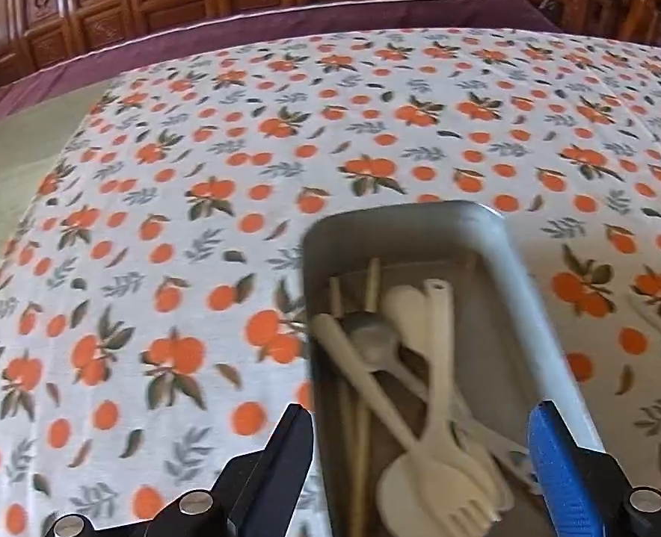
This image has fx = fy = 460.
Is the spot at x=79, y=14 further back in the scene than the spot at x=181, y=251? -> yes
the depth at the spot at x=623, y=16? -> 70.4 centimetres
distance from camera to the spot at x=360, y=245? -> 29.4 centimetres
